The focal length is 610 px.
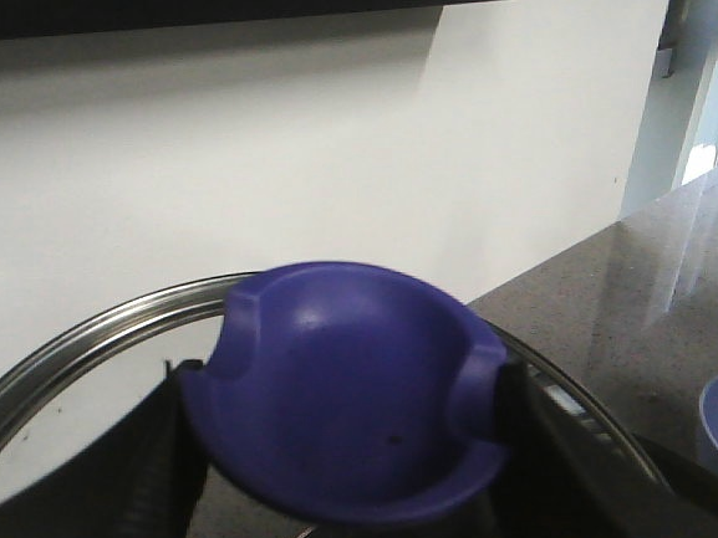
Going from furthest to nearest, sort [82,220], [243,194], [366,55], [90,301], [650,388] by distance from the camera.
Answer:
[650,388] → [366,55] → [243,194] → [90,301] → [82,220]

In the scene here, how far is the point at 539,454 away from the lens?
93mm

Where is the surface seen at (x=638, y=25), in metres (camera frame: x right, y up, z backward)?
(0.297, 0.259, -0.646)

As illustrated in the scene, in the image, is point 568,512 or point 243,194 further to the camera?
point 243,194

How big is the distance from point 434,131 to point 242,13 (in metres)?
0.246

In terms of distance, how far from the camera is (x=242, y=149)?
1.206ft

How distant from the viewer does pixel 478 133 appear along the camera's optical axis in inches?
20.71

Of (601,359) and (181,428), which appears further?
(601,359)

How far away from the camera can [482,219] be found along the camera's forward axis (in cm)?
58.3

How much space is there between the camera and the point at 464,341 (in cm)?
12.2

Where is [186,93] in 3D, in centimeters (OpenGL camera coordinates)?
(-9.4, 9.5, -32.8)

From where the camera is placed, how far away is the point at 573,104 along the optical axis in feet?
2.019

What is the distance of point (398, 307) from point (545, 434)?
4.9 centimetres

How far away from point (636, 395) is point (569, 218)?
0.261 meters

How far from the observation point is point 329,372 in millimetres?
123

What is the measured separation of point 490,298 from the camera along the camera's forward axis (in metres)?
0.621

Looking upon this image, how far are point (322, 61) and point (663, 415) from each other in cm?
37.2

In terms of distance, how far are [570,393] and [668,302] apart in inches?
20.46

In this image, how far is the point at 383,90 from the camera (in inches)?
16.95

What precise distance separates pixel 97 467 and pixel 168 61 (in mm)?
280

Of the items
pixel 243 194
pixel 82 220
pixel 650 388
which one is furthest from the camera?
pixel 650 388

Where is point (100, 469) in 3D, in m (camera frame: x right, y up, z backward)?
(-0.032, -0.024, -0.077)
